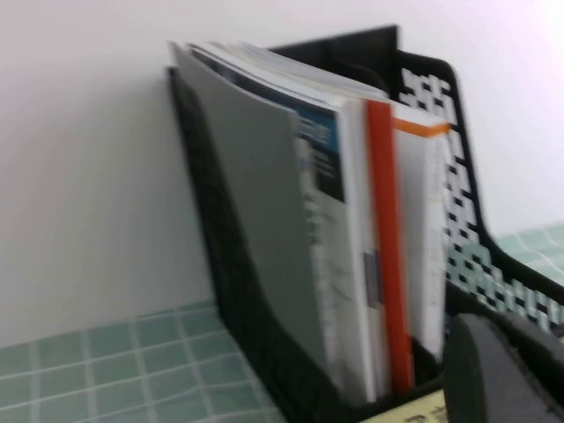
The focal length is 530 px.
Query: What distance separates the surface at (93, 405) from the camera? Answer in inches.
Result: about 19.9 in
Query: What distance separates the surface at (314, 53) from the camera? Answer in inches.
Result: about 21.6 in
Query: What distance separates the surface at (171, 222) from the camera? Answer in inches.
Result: about 23.2 in
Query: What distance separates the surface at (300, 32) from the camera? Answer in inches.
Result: about 21.9 in
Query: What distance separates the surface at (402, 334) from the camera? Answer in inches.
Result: about 14.7 in
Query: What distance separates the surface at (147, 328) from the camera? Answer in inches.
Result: about 23.9 in
